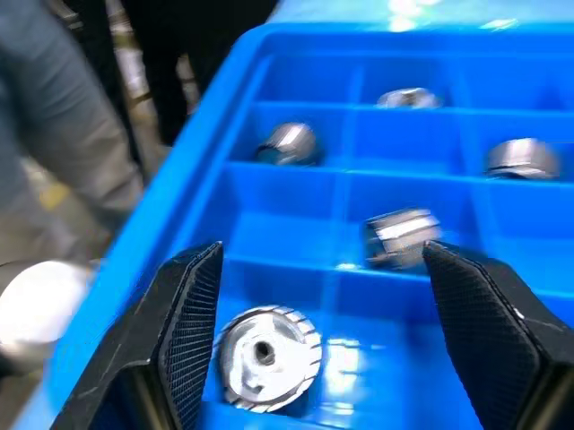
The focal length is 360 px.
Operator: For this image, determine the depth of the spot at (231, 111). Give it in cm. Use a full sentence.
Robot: The spot at (231, 111) sits 16.6 cm from the camera.
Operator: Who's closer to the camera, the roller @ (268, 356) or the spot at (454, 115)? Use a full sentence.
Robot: Looking at the roller @ (268, 356) and the spot at (454, 115), what sits nearer the lens is the roller @ (268, 356).
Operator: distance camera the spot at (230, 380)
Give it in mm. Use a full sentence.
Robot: The range from the camera to the spot at (230, 380) is 109 mm.
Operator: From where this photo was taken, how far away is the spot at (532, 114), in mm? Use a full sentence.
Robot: The spot at (532, 114) sits 157 mm from the camera.
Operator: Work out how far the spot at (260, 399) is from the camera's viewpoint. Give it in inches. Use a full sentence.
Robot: The range from the camera to the spot at (260, 399) is 4.1 in.
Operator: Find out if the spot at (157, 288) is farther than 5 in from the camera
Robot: No
